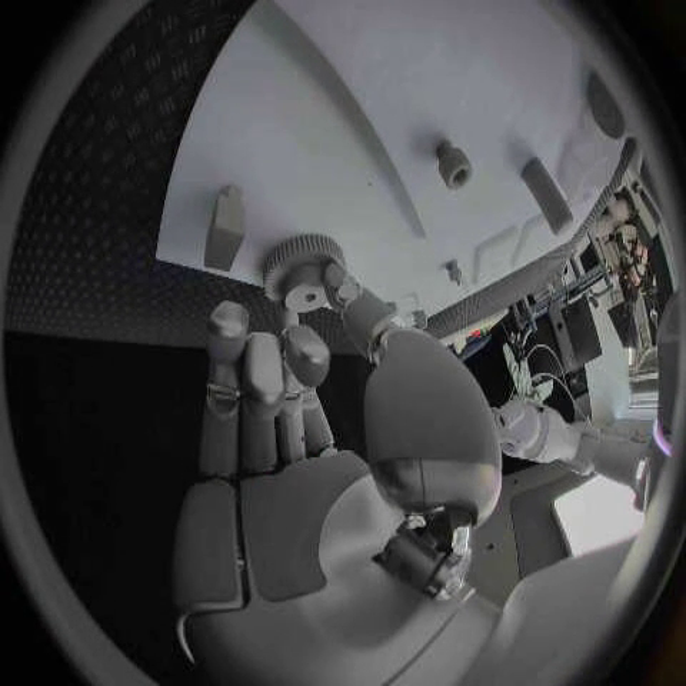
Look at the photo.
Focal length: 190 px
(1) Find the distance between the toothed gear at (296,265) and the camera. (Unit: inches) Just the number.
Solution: 4.5
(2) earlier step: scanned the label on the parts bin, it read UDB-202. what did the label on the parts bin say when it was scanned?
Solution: the parts bin label read UDB-202.
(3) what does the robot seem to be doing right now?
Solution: it seems to be picking up or handling a round part at the edge of the white surface.
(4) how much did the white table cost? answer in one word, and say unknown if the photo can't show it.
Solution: unknown
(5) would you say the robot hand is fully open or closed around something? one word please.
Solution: closed
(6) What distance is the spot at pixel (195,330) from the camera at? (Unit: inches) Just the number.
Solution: 6.6
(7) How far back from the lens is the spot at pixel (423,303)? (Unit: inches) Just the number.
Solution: 10.9
